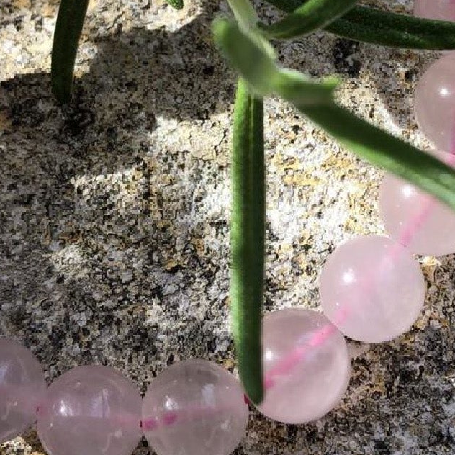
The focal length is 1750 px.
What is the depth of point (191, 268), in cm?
16.7
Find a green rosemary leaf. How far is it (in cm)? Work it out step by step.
Pixel: (248, 235)
Edge pixels: (240, 78), (253, 402)
Size in pixels = √((253 - 240)² + (402 - 78)²) = 324 px
Real size ≈ 2.7 cm
Depth = focal length · real size / size in pixels = 1750 · 2.7 / 324 = 14.6 cm
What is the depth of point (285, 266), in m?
0.168
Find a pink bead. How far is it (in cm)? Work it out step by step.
Pixel: (302, 365)
Edge pixels: (301, 308), (304, 422)
Size in pixels = √((304 - 301)² + (422 - 308)²) = 114 px
Real size ≈ 1.0 cm
Depth = focal length · real size / size in pixels = 1750 · 1.0 / 114 = 15.4 cm
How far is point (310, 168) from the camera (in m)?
0.171
